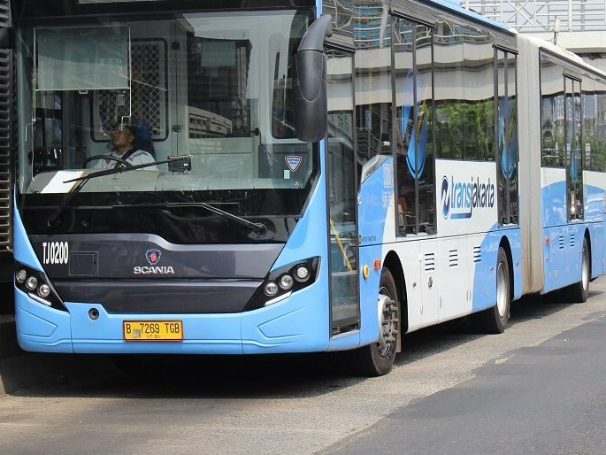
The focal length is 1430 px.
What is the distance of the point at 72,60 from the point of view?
1113 centimetres

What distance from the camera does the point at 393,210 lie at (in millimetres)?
12497

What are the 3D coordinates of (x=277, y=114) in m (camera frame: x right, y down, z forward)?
(-0.19, -0.84, 10.66)

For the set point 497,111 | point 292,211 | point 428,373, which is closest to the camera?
point 292,211

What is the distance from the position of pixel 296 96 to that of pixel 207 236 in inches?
51.3

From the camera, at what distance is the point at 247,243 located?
10.7 metres

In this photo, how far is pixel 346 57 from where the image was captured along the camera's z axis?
11.5 metres

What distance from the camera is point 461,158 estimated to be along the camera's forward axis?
14.8 metres

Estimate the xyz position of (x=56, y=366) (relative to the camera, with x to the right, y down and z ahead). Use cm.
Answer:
(-218, 122, 1267)

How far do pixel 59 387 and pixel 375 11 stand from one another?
422 centimetres

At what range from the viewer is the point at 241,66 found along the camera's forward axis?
10.8m

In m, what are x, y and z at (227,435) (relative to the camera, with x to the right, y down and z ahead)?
(-0.50, 1.38, 9.51)

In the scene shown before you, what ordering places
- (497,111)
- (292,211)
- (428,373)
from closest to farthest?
(292,211) < (428,373) < (497,111)

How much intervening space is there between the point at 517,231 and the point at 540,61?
2.81m

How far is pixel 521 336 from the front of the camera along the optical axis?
1607 cm

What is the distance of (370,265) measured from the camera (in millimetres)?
11811

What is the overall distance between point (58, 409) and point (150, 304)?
1.08m

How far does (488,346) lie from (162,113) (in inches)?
221

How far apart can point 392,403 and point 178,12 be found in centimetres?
340

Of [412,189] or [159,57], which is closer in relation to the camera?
[159,57]

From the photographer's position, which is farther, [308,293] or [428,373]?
[428,373]

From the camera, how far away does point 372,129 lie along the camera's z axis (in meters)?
12.0

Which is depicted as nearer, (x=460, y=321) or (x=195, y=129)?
(x=195, y=129)
